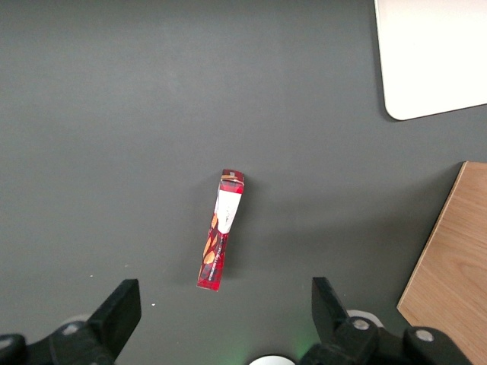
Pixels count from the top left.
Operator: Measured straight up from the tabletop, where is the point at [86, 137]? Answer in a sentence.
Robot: Measured up from the tabletop, the point at [86, 137] is at 0.00 m.
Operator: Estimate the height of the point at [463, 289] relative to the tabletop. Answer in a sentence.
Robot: The point at [463, 289] is 0.13 m above the tabletop.
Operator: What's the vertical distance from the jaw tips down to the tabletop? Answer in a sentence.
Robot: The tool tip's height over the tabletop is 0.44 m.
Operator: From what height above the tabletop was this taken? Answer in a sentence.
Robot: The lens's height over the tabletop is 0.59 m.
